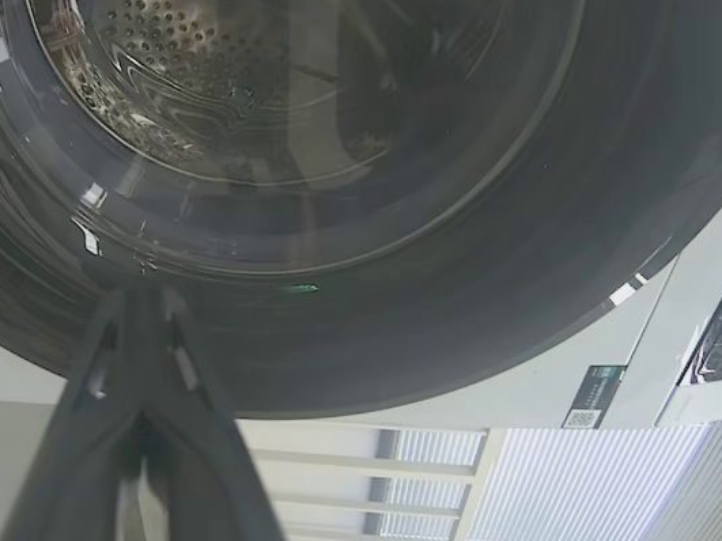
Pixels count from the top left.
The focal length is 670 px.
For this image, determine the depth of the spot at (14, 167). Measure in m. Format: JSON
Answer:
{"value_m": 0.323}
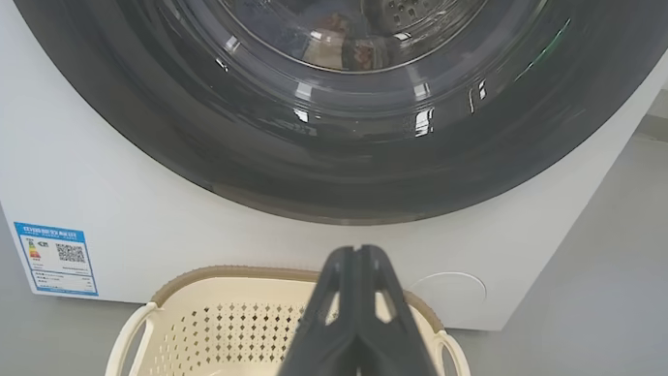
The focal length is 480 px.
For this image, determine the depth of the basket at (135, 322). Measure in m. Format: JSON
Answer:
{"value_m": 0.404}
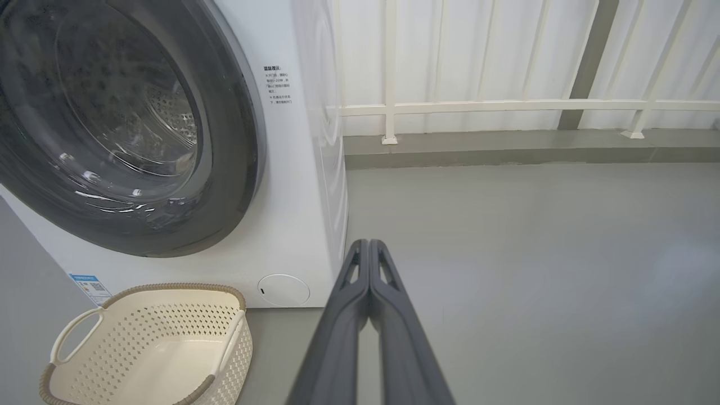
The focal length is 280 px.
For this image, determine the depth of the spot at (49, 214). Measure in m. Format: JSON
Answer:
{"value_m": 0.437}
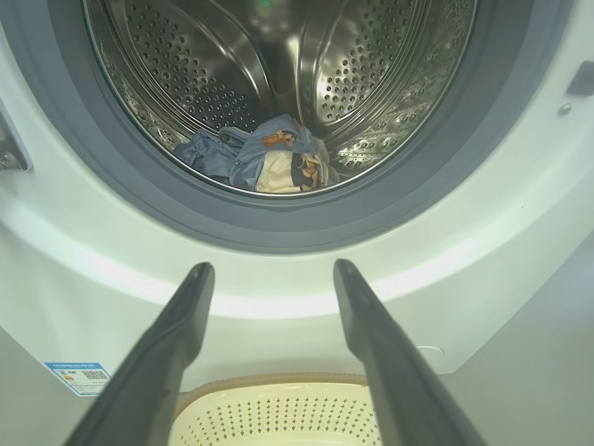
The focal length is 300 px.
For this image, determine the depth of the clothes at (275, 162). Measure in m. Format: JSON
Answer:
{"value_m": 0.358}
